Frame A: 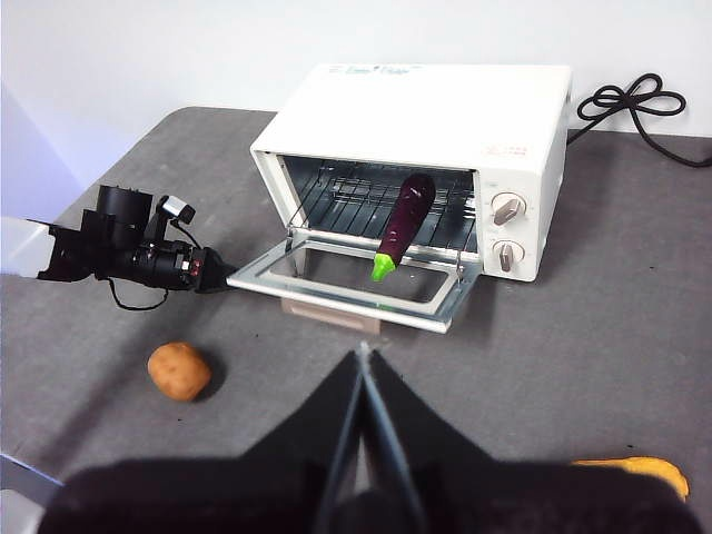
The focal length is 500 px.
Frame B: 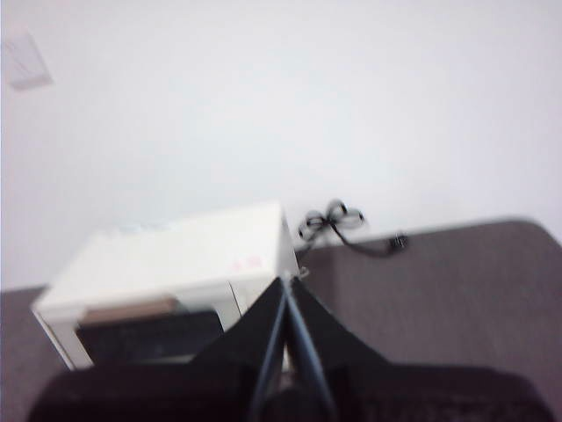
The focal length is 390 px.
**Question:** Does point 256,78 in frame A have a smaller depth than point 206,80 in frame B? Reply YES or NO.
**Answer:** NO

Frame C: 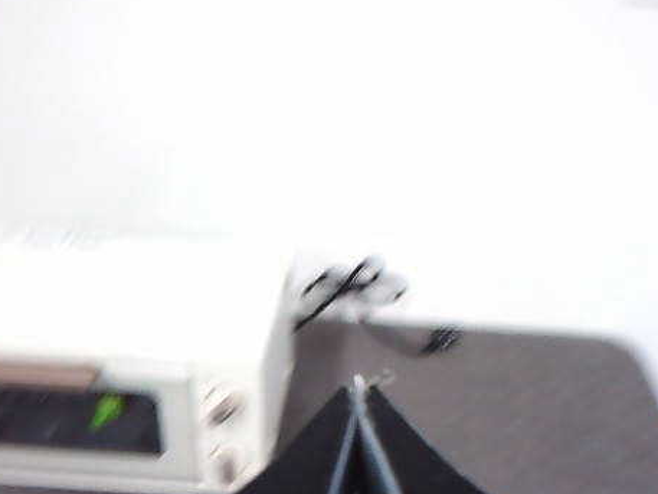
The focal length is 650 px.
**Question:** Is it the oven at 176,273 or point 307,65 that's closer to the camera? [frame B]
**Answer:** the oven at 176,273

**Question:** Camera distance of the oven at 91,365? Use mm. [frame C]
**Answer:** 595 millimetres

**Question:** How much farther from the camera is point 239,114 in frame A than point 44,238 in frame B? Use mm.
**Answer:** 148 millimetres

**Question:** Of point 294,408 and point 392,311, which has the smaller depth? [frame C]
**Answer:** point 294,408

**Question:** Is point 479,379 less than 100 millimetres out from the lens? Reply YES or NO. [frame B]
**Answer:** YES

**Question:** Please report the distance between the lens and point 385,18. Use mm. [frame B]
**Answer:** 717 millimetres

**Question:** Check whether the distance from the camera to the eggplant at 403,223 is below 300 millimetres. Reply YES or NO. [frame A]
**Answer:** NO

